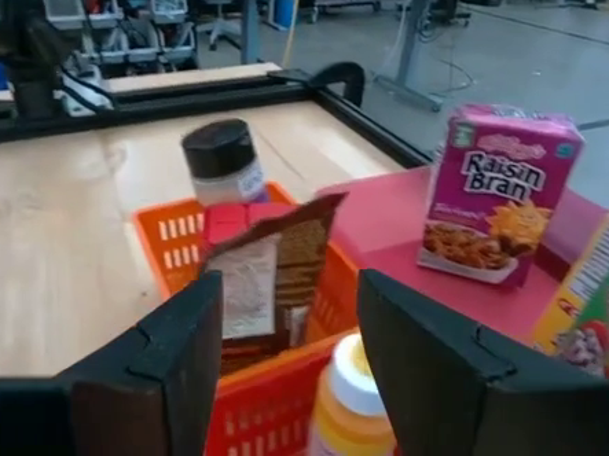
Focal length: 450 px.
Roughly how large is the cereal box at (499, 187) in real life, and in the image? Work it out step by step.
True size ≈ 12.3 cm
Endpoints: (475, 279), (520, 110)
Apparent size = √((520 - 475)² + (279 - 110)²) = 175 px
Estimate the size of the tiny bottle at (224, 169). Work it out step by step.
True size ≈ 5.4 cm
Endpoints: (212, 122), (233, 202)
Apparent size = √((233 - 212)² + (202 - 122)²) = 83 px
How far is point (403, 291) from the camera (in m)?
0.09
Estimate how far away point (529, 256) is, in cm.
30.2
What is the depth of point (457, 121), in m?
0.28
